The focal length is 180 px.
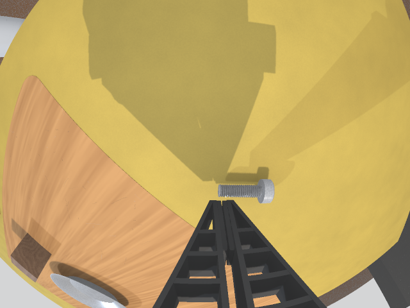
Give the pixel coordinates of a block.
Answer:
(33, 256)

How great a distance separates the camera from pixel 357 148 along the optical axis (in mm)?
105

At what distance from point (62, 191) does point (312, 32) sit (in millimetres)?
213

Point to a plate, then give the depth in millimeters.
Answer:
[86, 292], 204 millimeters

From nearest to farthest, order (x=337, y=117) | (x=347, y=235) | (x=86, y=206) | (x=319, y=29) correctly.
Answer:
(x=319, y=29) < (x=337, y=117) < (x=86, y=206) < (x=347, y=235)

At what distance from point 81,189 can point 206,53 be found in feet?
0.422

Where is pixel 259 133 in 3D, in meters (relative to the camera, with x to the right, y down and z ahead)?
(0.031, -0.012, 0.101)

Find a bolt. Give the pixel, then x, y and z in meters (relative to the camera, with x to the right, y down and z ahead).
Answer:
[258, 191], at (0.032, 0.023, 0.105)

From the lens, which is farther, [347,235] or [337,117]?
[347,235]

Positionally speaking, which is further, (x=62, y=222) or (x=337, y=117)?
(x=62, y=222)

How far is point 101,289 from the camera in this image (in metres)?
0.184

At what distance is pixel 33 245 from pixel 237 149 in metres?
0.291

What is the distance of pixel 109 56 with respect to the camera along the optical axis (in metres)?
0.081

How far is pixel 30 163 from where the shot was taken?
0.107 meters

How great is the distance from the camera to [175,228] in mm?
130

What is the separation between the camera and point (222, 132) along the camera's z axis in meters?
0.100

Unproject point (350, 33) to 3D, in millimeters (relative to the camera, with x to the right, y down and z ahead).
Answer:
(95, -79, 72)

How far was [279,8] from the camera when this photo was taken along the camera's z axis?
7.1 cm

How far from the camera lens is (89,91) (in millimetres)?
88

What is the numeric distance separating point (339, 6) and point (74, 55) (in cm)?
17.0
